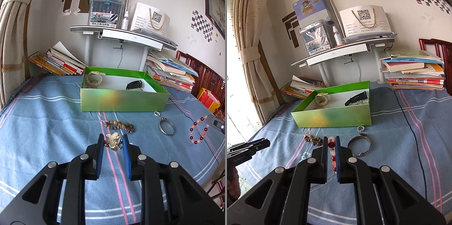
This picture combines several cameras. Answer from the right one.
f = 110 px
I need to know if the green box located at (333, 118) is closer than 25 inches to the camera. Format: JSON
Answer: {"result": true}
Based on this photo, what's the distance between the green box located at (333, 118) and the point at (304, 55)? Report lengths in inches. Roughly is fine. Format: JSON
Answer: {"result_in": 22}
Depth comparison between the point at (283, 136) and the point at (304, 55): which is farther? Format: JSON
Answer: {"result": "point at (304, 55)"}
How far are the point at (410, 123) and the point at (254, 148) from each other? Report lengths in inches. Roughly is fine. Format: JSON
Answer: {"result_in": 15}
